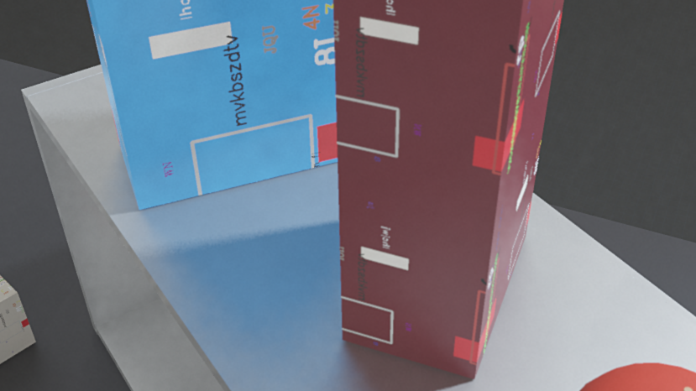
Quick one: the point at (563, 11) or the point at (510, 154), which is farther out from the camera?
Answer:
The point at (563, 11).
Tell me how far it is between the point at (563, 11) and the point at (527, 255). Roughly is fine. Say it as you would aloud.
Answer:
Eighty-one inches.
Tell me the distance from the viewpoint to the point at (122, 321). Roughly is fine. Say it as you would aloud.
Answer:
Twenty-seven inches.
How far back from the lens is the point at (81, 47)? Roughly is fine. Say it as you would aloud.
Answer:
Eighty-eight inches.
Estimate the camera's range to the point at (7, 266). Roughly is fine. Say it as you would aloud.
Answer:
Twenty-nine inches.
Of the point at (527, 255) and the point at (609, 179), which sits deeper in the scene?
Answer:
The point at (609, 179).
